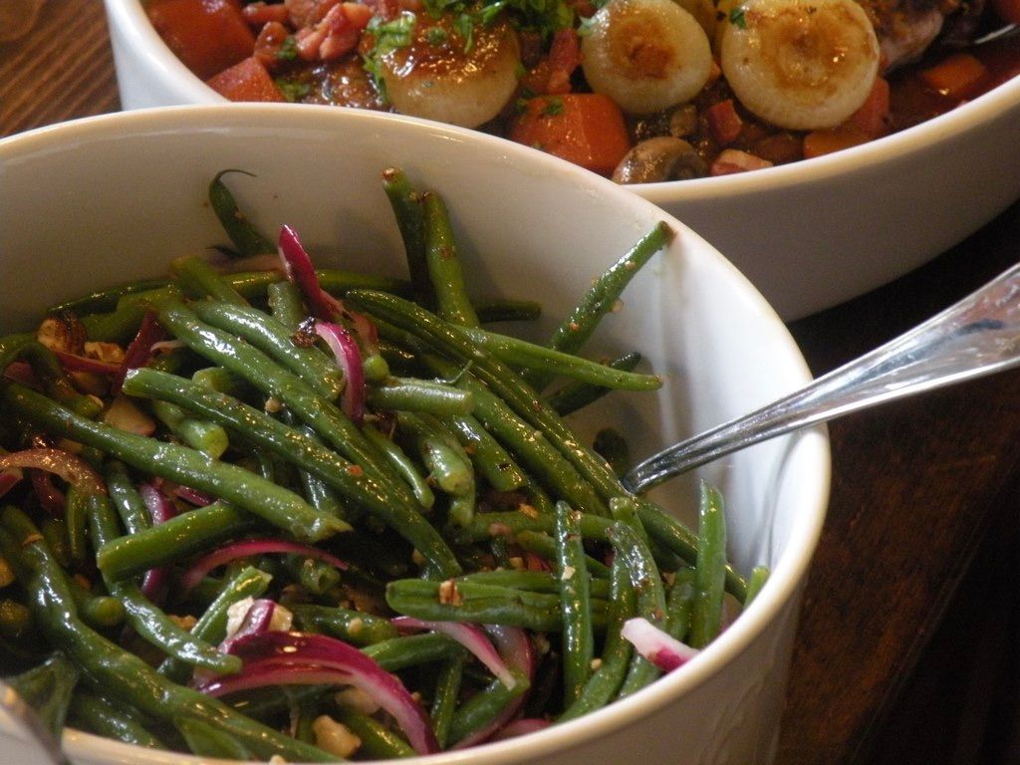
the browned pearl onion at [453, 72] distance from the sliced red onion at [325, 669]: 0.22 metres.
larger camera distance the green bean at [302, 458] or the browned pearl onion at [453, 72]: The browned pearl onion.
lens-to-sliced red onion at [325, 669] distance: 0.35 metres.
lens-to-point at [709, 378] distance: 0.42 metres.
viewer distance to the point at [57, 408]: 0.40 metres.
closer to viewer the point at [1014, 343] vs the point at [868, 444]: The point at [1014, 343].
